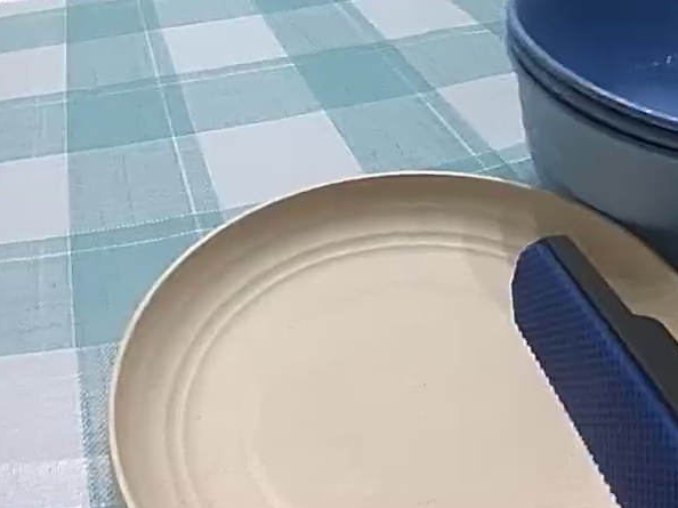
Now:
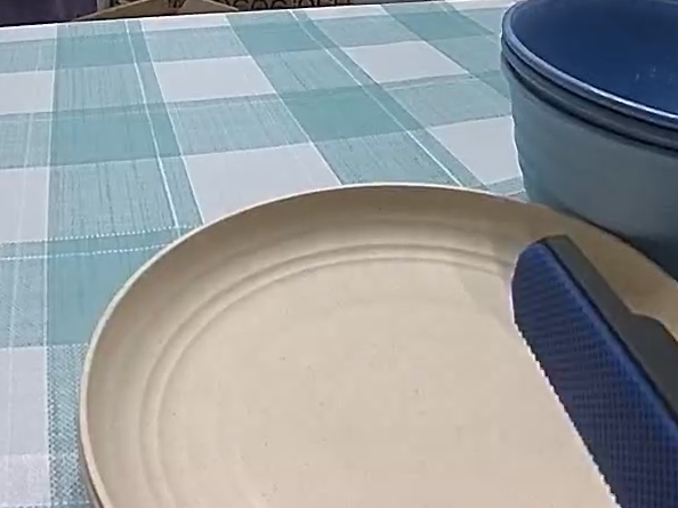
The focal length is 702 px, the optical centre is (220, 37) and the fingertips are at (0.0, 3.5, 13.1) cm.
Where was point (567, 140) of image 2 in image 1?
[570, 132]
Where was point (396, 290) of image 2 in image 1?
[406, 280]
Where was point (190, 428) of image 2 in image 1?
[212, 429]
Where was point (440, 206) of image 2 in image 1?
[448, 192]
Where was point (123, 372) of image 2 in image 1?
[149, 374]
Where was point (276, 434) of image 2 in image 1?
[293, 431]
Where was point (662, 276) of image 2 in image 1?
[663, 267]
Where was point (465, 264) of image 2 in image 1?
[473, 249]
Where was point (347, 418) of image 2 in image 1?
[360, 413]
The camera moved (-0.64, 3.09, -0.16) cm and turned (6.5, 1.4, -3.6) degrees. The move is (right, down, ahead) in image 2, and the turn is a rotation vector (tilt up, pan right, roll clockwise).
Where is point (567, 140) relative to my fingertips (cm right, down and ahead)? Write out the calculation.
Same point in image 1: (570, 132)
Lens distortion: large, but it has little effect on this depth
With the camera's turn undone = (570, 132) rotated by (-6.5, -1.4, 3.6) degrees = (548, 235)
Shift in y = 235 − 140 = 95 px
Pixels from centre = 235 − 37 = 198 px
Depth = (focal length × move down − pixels from centre × move ahead) / shift = (702 × 3.09 − 198 × (-0.16)) / 95 = (2169.18 − (-31.68)) / 95 = 2200.86 / 95 = 23.2 cm
Right of the camera ≈ 12.6 cm
Down from the camera ≈ 3.8 cm
Offset = (right, down, depth) − fingertips = (12.6, 3.8, 23.2) − (0.0, 3.5, 13.1) = (12.6, 0.3, 10.1) cm
Is that point where the fingertips would close? no
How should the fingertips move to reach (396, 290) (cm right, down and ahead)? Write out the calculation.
Same point in image 1: (406, 280)
Lens distortion: large, but it has little effect on this depth
With the camera's turn undone = (406, 280) rotated by (-6.5, -1.4, 3.6) degrees = (377, 383)
Shift in y = 383 − 290 = 93 px
Pixels from centre = 383 − 37 = 346 px
Depth = (focal length × move down − pixels from centre × move ahead) / shift = (702 × 3.09 − 346 × (-0.16)) / 93 = (2169.18 − (-55.36)) / 93 = 2224.54 / 93 = 23.9 cm
Right of the camera ≈ 6.4 cm
Down from the camera ≈ 9.3 cm
Offset = (right, down, depth) − fingertips = (6.4, 9.3, 23.9) − (0.0, 3.5, 13.1) = (6.4, 5.8, 10.8) cm
Is that point where the fingertips would close? no
